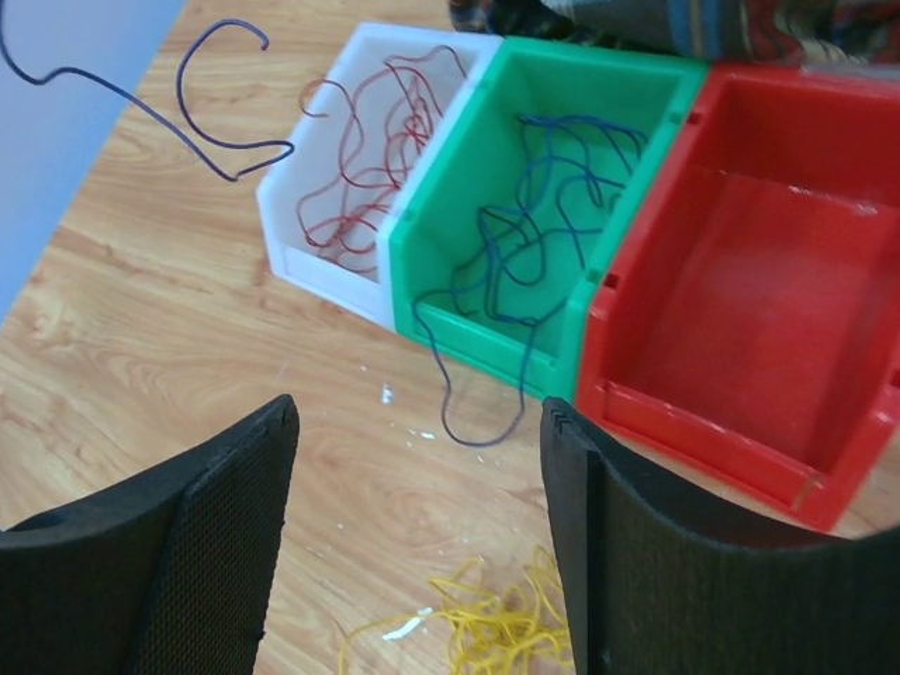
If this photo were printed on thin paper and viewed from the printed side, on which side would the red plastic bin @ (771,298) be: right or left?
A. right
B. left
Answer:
A
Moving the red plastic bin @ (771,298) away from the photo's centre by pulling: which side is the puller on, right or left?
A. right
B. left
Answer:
A
